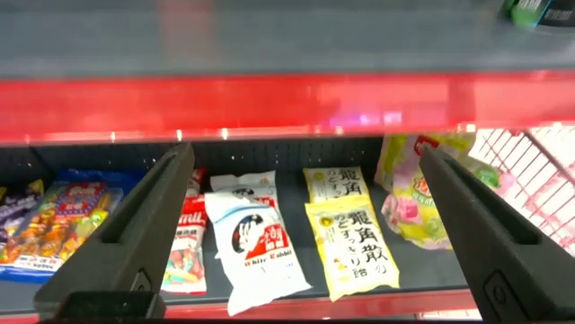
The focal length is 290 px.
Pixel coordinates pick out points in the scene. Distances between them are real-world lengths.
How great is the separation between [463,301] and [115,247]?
0.57m

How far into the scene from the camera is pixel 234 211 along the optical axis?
49.3 centimetres

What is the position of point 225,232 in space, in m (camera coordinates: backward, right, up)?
(-0.484, -0.103, -0.107)

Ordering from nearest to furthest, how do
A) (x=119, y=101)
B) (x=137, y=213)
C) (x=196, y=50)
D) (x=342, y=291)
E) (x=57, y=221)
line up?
(x=137, y=213) → (x=119, y=101) → (x=196, y=50) → (x=342, y=291) → (x=57, y=221)

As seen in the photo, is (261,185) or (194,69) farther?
(261,185)

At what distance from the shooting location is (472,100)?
0.20m

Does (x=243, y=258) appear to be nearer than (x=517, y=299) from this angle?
No

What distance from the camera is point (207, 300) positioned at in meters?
0.45

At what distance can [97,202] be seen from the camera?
541 millimetres

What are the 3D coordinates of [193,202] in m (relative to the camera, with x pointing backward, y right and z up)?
(-0.543, -0.174, -0.064)

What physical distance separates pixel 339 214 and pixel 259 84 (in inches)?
16.02

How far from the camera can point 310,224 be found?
1.811ft

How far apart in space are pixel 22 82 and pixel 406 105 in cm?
24.3

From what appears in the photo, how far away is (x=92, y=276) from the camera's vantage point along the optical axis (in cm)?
6.9

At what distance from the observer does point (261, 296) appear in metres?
0.44

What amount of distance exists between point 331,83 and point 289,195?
0.43 m

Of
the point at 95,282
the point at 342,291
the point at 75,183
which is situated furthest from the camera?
the point at 75,183

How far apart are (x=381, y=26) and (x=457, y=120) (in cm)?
10.1

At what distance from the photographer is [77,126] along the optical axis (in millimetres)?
187

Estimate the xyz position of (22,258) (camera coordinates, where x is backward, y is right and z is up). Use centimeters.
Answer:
(-47.0, -42.6, -14.6)

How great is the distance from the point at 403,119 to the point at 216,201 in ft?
1.23

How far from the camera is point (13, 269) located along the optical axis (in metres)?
0.46

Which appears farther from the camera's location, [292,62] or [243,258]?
[243,258]
